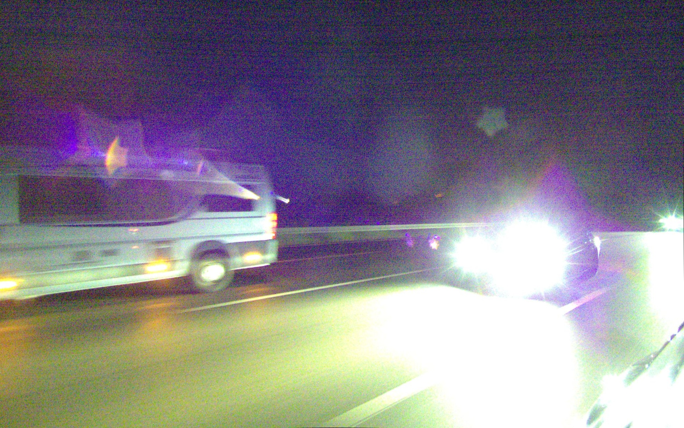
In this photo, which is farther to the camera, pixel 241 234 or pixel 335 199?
pixel 335 199

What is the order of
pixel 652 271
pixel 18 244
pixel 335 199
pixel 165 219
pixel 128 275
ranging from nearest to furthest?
pixel 18 244 < pixel 128 275 < pixel 165 219 < pixel 652 271 < pixel 335 199

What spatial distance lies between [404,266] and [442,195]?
25.8 metres

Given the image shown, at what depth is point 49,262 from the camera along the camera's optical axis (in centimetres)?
512

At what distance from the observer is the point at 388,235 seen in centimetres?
2204

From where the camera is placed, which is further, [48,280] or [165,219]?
[165,219]

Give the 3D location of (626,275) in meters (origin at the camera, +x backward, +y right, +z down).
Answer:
(-8.59, 7.03, 1.53)

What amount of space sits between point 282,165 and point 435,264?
5230mm

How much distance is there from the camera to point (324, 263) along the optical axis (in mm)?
10256

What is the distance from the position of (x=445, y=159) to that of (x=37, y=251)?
112 feet

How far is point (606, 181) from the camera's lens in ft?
208

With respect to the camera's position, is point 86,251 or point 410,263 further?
point 410,263

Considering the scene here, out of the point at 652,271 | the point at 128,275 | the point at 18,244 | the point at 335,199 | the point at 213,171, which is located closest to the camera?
the point at 18,244

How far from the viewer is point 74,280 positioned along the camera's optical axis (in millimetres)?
5304

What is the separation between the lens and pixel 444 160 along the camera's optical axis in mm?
35297

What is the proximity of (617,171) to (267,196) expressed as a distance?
78.6 m

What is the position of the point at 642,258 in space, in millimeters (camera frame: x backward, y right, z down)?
(-11619, 10032, 1535)

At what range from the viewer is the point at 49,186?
5154mm

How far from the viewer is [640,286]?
720cm

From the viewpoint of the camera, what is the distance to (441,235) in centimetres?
2289

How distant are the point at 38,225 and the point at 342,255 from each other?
8.62 m

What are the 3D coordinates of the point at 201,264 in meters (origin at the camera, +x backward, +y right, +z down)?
(-6.53, -2.51, 0.97)

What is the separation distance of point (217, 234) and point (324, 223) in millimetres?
15792
